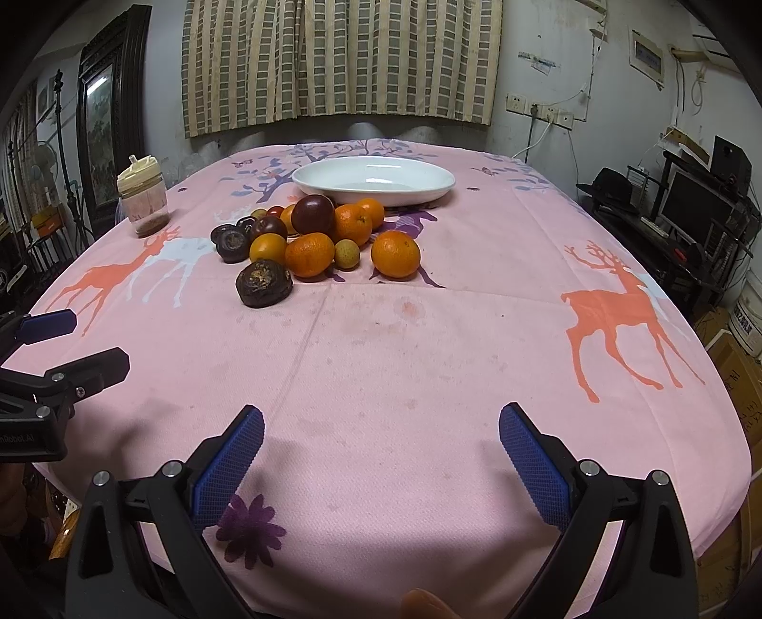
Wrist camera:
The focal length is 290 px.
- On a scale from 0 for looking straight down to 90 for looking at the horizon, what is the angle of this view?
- Roughly 51 deg
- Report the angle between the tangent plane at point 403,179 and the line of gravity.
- Roughly 81 deg
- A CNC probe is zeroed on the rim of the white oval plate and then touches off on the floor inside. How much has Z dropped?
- Roughly 1.2 inches
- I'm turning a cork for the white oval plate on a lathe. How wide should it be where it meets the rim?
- Roughly 9.5 inches
